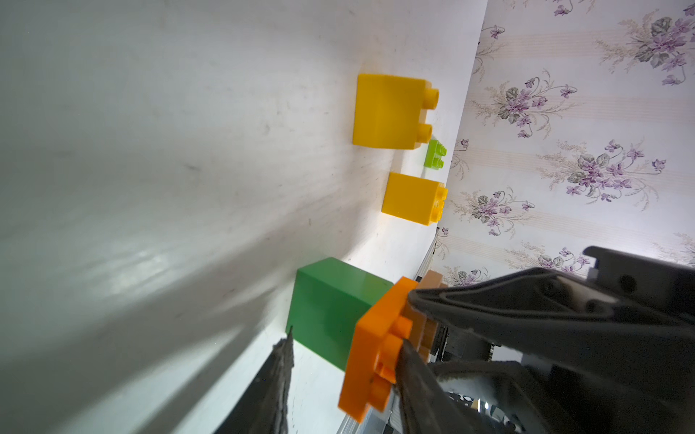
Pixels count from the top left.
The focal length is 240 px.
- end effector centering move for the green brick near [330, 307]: Left 0.5 cm, up 0.7 cm.
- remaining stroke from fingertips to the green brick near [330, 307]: 1.5 cm.
